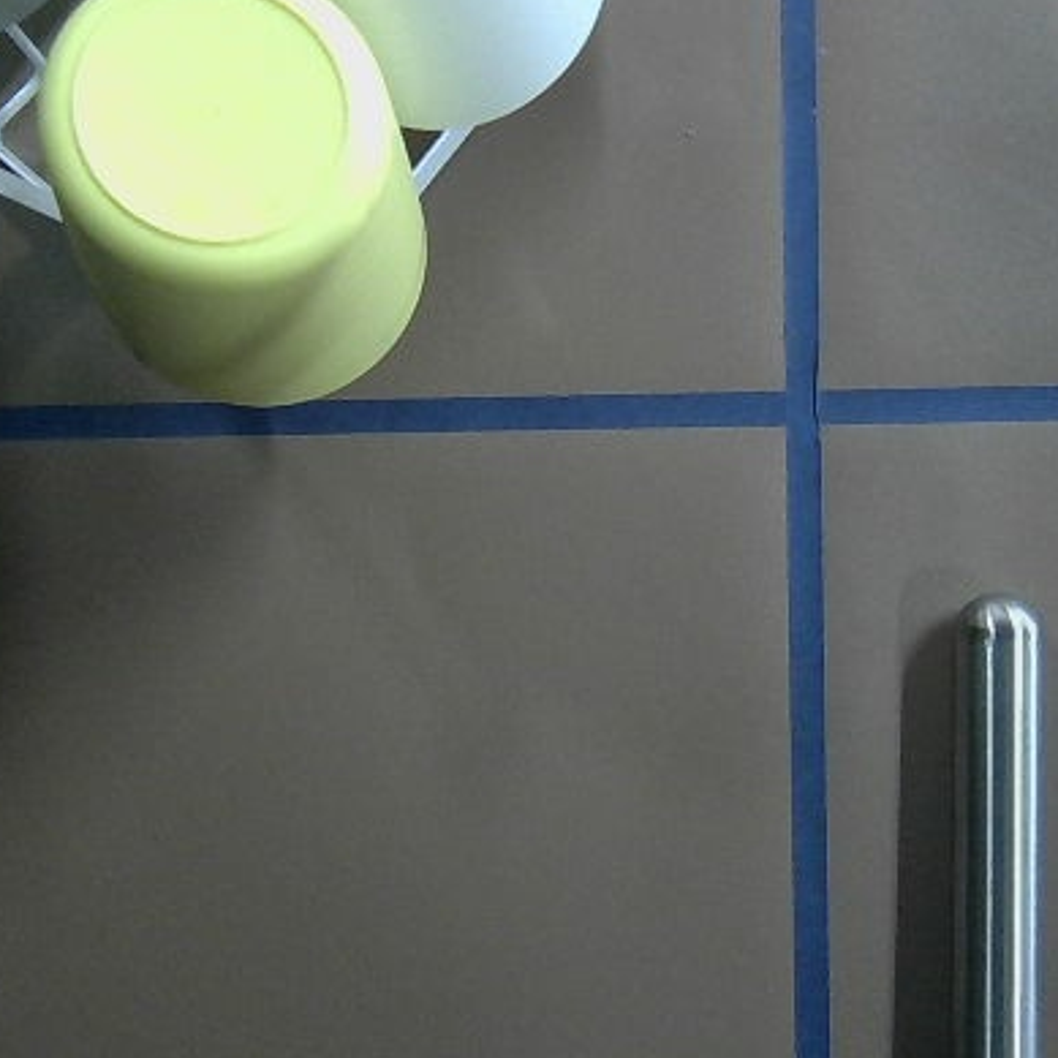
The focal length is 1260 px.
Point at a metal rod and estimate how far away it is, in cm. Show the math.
Location: (1002, 635)
Edge pixels: (961, 881), (1040, 881)
Size in pixels = 1040 − 961 = 79 px
Physical size ≈ 2.1 cm
Distance = focal length × physical size ÷ size in pixels = 1260 × 2.1 ÷ 79 = 33.5 cm
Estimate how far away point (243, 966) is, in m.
0.364
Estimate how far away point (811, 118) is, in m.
0.356
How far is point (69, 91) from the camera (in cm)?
20.1
